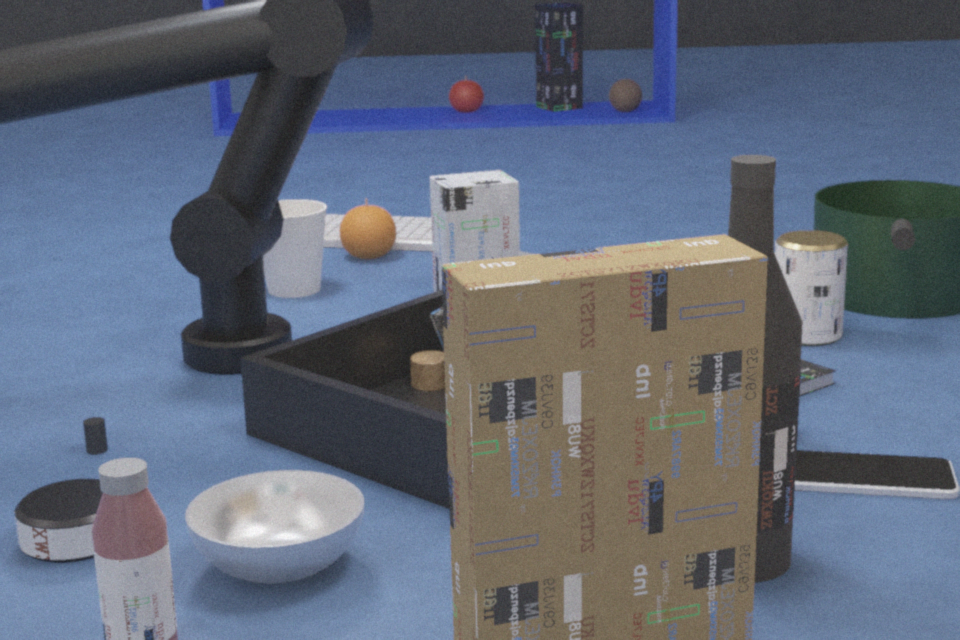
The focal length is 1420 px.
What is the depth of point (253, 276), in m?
1.465
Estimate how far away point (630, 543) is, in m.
0.874
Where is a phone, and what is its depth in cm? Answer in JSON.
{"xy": [875, 474], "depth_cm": 117.3}
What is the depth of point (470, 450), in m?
0.828
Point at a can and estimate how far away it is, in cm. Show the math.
Location: (815, 281)
Endpoints: (805, 345), (812, 230)
Size in the image = √((812 − 805)² + (345 − 230)²) = 115 px
True size ≈ 12.2 cm
Distance from the camera = focal length × true size / size in the image = 1420 × 12.2 / 115 = 150.6 cm
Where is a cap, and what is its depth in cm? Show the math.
Location: (95, 435)
Endpoints: (93, 417), (97, 454)
Size in the image = √((97 − 93)² + (454 − 417)²) = 37 px
True size ≈ 3.4 cm
Distance from the camera = focal length × true size / size in the image = 1420 × 3.4 / 37 = 130.5 cm
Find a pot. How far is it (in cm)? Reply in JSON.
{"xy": [885, 267], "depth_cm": 157.5}
